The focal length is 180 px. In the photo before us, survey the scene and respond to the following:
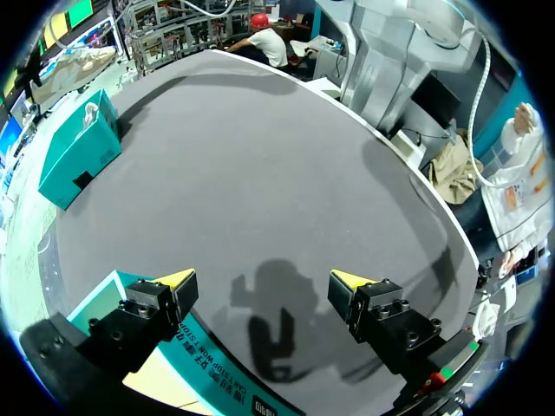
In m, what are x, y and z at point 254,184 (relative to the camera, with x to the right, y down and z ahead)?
(-0.033, -0.045, 0.354)

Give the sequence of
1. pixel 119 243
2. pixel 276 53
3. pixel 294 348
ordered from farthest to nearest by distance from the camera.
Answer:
pixel 276 53
pixel 119 243
pixel 294 348

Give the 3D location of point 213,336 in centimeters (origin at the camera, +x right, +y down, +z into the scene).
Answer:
(-9.4, 21.0, 23.4)

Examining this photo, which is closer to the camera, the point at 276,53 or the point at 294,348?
the point at 294,348

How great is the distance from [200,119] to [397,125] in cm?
107.9

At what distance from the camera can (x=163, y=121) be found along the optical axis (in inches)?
17.10

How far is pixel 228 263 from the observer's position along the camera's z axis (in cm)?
28.8

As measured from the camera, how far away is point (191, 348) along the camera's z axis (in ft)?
0.53

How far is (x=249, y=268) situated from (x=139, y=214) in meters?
0.26

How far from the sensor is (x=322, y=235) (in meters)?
0.32

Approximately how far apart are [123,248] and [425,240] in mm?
673

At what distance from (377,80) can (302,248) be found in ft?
2.37

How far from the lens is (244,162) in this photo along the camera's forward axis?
375 millimetres

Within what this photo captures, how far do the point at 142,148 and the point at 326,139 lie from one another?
19.09 inches

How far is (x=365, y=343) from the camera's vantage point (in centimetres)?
23.1

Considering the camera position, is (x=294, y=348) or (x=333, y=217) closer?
(x=294, y=348)

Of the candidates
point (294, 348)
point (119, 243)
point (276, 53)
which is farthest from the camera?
point (276, 53)

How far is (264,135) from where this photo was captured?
412 millimetres

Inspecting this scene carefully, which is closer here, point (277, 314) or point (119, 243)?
point (277, 314)

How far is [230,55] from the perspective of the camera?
2.227ft

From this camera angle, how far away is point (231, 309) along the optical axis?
0.26m

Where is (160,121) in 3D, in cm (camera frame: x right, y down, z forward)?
(-33.3, -25.8, 43.5)

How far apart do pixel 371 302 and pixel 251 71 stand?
30.99 inches
